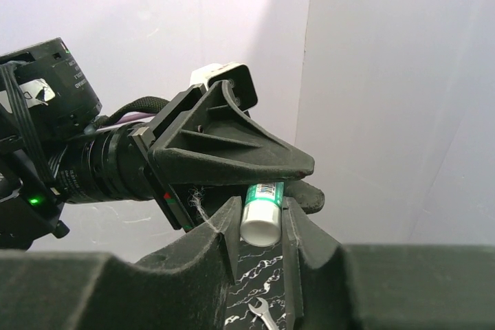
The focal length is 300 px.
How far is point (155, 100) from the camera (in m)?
0.220
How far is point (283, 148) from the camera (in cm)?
16.3
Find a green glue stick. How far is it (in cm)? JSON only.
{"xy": [260, 229], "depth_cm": 13.6}
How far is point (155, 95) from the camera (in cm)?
60.2
